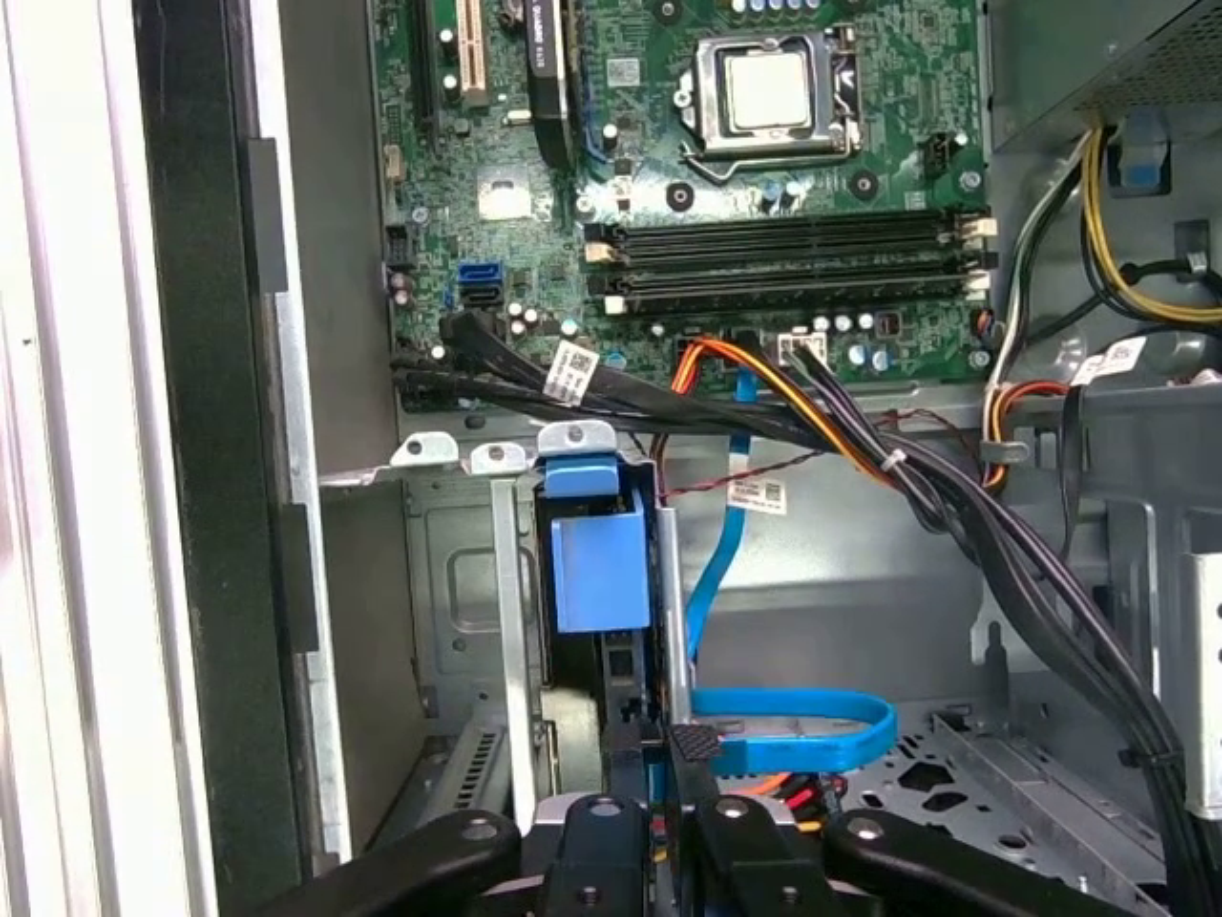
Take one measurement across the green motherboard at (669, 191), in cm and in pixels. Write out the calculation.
Physical size ≈ 24.4 cm
Edge pixels: (384, 191), (984, 191)
Size in the image = 984 - 384 = 600 px
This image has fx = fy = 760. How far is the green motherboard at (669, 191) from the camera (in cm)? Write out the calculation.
Distance = focal length · physical size / size in the image = 760 · 24.4 / 600 = 30.9 cm
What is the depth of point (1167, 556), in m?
0.221
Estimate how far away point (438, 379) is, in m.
0.262
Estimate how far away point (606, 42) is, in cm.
30.5
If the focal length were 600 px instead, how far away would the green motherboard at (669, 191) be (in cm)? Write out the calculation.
Distance = focal length · physical size / size in the image = 600 · 24.4 / 600 = 24.4 cm
